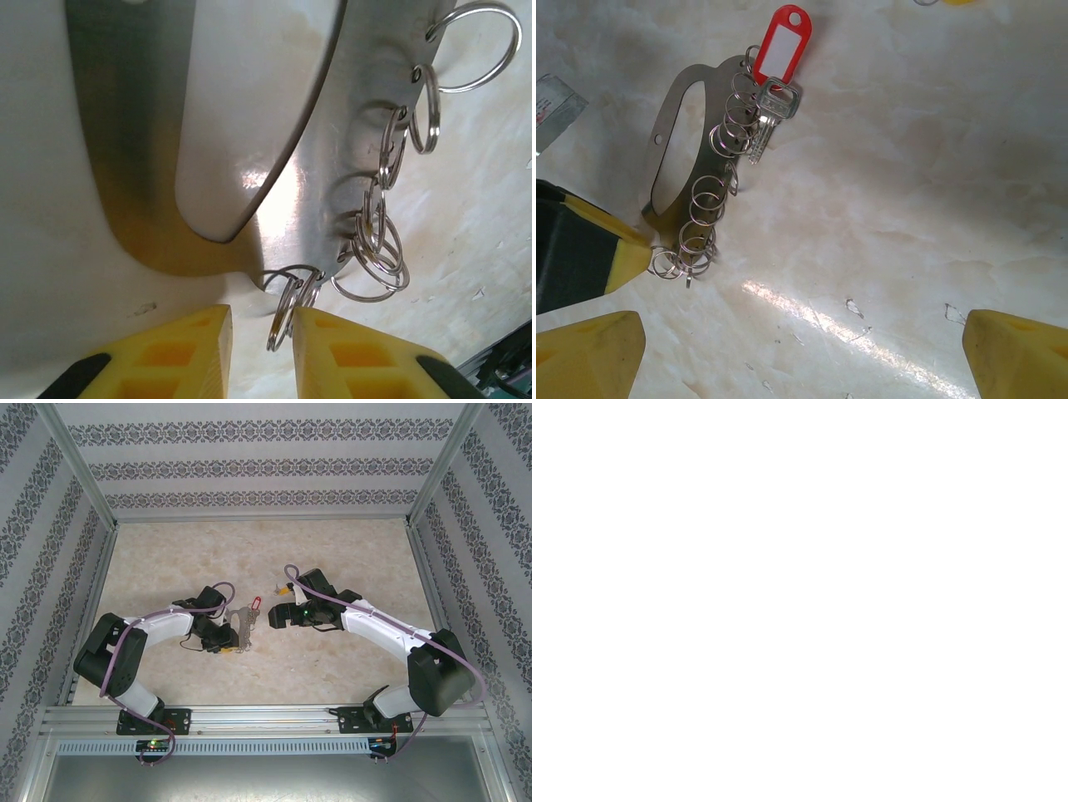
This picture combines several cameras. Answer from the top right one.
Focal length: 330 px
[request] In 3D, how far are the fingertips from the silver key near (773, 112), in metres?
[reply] Close to 0.140 m.
